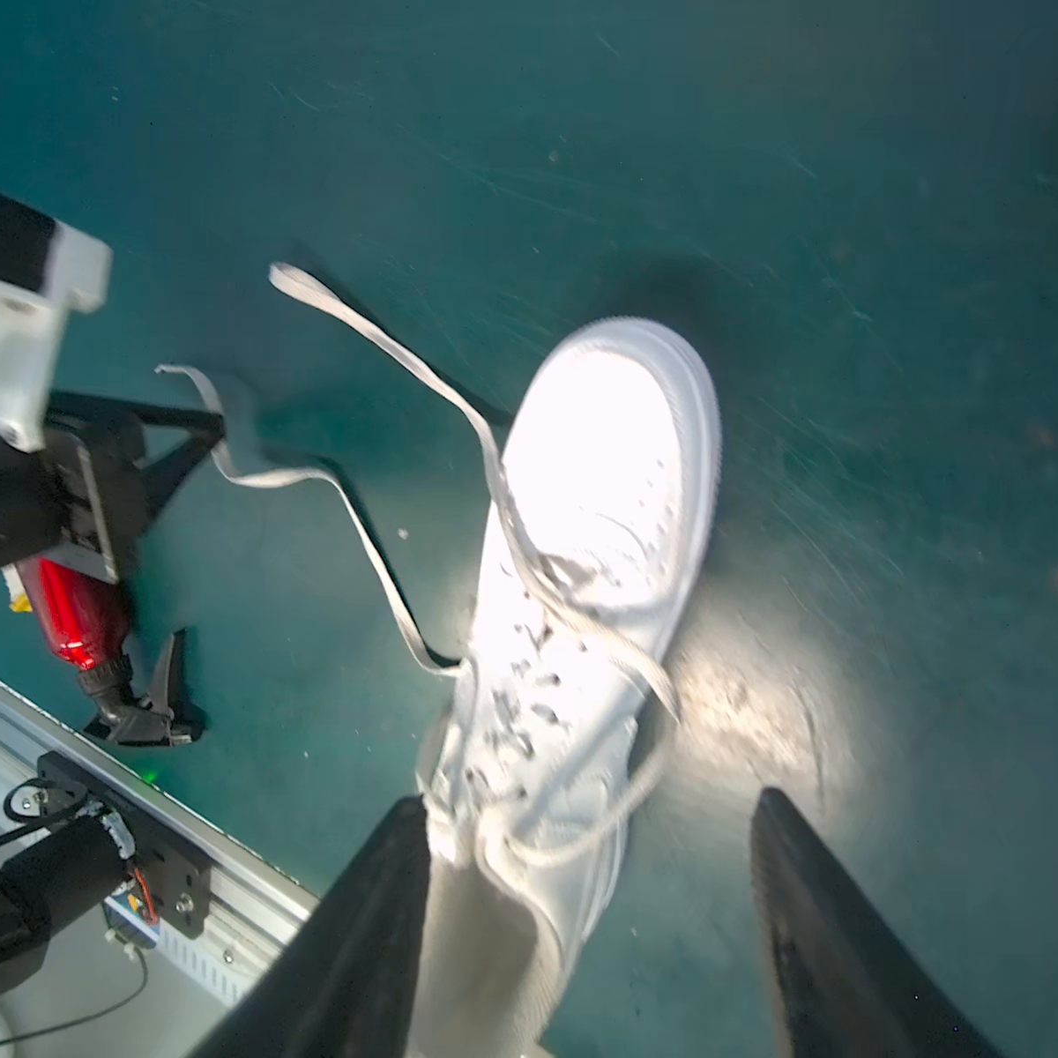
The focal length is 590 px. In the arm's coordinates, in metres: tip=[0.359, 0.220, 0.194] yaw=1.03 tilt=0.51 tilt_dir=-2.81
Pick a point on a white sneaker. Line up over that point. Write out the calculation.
White sneaker: at (611, 457)
Spot straight below the gripper: (735, 545)
Error right in the image ≈ -0.038 m
Error up in the image ≈ 0.041 m
Image right, in the arm's axes = (cos(yaw), sin(yaw)) = (cos(1.03), sin(1.03)) = (0.515, 0.857)
Image up, in the arm's axes = (-sin(yaw), cos(yaw)) = (-0.857, 0.515)
Move = error right · image right + error up · image up = -0.038 · (0.515, 0.857) + 0.041 · (-0.857, 0.515) = (-0.055, -0.011) m
New position = tip + move = (0.359, 0.220) + (-0.055, -0.011) = (0.304, 0.209) m
Distance to move = √((-0.055)² + (-0.011)²) = 0.056 m
Lined up to begin with (within 0.02 m)? 0.056 ≥ 0.02, so no
